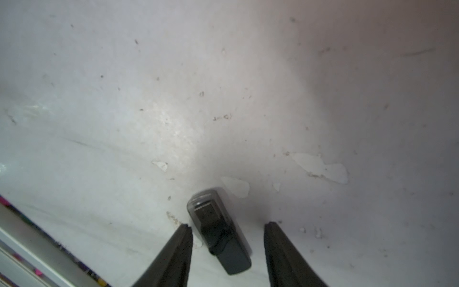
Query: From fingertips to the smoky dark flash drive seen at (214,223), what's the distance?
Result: Around 10 millimetres, I'd say.
